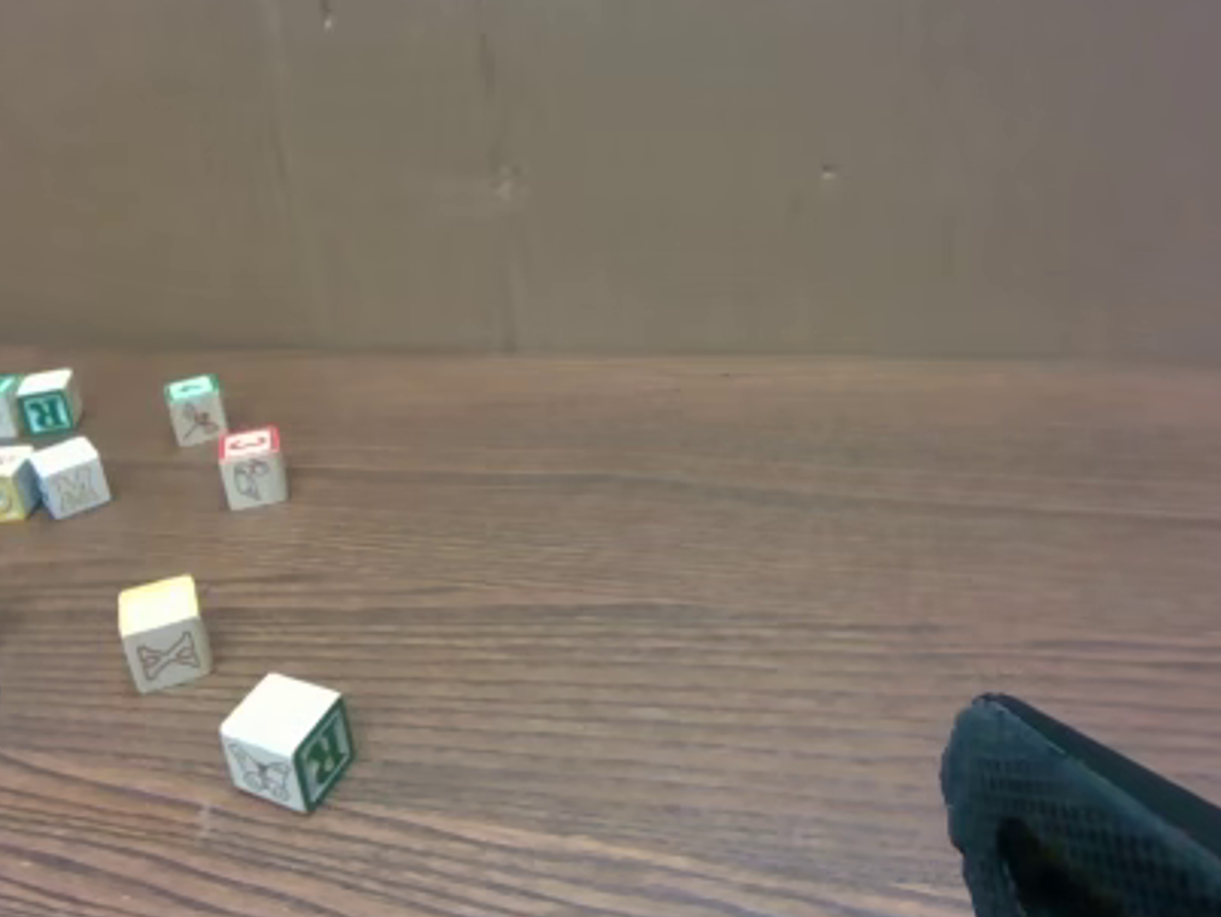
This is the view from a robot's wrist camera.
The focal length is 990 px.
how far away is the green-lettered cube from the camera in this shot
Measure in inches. 12.4
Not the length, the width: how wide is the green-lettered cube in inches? 1.8
